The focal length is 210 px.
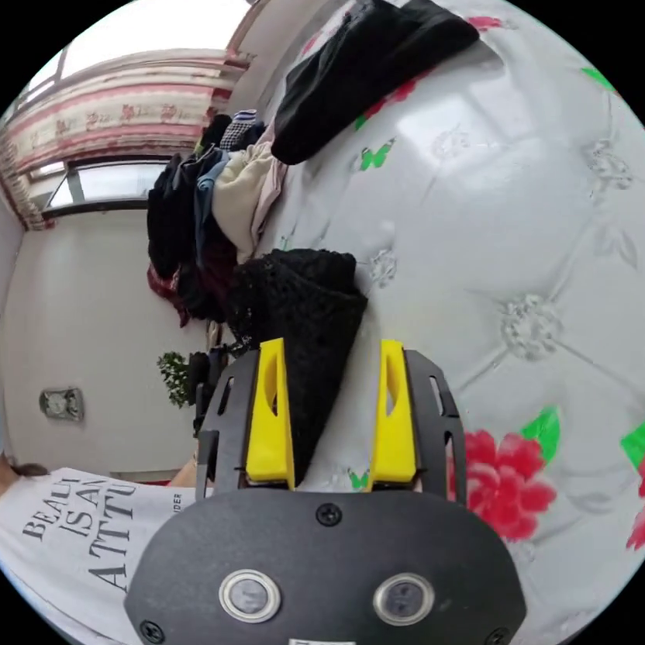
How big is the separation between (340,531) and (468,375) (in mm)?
121

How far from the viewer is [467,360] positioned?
0.388ft

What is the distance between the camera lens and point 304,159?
33.8 centimetres

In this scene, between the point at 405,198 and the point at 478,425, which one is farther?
the point at 405,198

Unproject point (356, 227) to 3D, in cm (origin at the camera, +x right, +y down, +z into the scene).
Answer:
(3.7, -10.4, 22.5)

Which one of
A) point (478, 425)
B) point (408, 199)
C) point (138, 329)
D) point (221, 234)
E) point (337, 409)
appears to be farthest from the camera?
point (138, 329)

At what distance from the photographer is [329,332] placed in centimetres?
20.1

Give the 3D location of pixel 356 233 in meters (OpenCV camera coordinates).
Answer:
(0.037, -0.096, 0.222)

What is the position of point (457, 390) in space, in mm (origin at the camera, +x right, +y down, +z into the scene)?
(90, 43, 121)

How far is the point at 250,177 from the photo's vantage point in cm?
46.0

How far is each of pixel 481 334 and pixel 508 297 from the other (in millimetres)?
28

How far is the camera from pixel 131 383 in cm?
144.9

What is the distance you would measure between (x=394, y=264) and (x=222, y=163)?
2.015 ft

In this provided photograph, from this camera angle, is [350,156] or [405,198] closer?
[405,198]

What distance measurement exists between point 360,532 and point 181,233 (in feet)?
2.445

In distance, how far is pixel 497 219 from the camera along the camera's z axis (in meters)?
0.103

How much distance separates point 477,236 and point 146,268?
2504 millimetres

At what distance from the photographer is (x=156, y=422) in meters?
1.476

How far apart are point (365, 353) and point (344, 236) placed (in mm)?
136

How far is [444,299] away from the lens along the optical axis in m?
0.137

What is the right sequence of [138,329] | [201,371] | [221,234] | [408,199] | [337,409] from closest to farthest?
1. [408,199]
2. [337,409]
3. [221,234]
4. [201,371]
5. [138,329]

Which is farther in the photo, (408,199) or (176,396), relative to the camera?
(176,396)

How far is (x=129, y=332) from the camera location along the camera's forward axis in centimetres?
153.7
